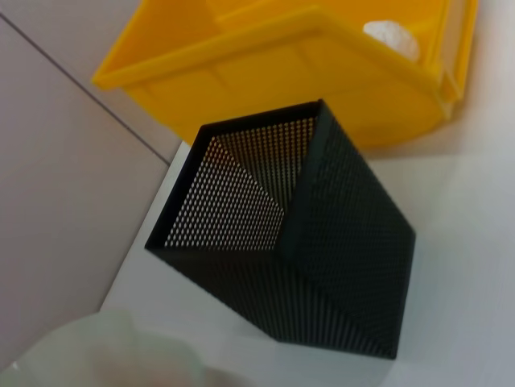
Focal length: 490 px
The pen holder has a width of 13.0 centimeters.
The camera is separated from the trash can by 26.4 centimeters.
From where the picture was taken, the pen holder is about 16.9 centimeters away.
